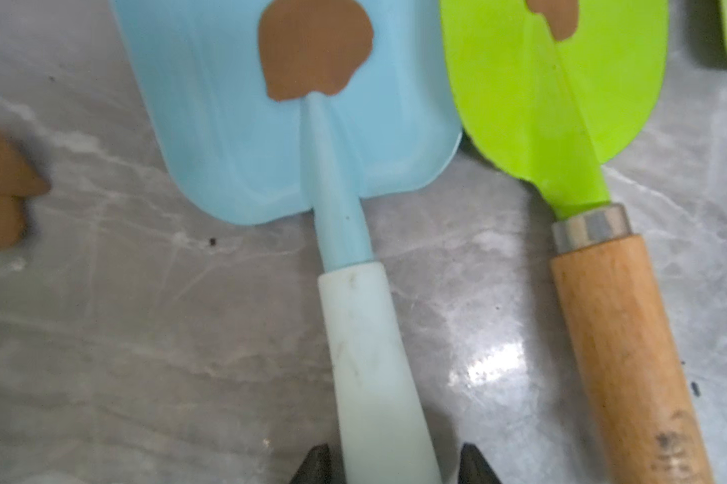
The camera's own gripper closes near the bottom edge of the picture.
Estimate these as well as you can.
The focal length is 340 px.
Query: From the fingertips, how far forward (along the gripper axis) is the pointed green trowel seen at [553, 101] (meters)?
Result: 0.04
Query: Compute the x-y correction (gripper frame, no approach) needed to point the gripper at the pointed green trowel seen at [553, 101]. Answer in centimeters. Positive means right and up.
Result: 4, 9
